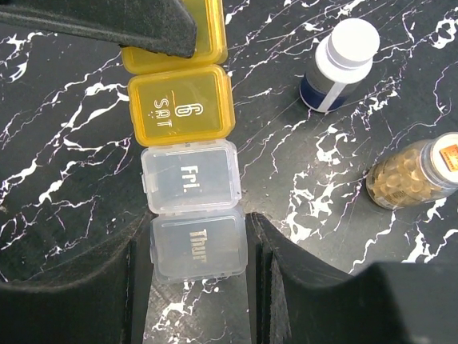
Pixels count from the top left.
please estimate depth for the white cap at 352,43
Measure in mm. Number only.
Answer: 250
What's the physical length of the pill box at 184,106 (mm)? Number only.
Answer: 41
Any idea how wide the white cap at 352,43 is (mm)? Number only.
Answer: 38
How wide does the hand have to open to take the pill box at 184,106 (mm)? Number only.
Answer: 29
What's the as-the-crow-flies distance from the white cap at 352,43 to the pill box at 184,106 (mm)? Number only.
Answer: 191
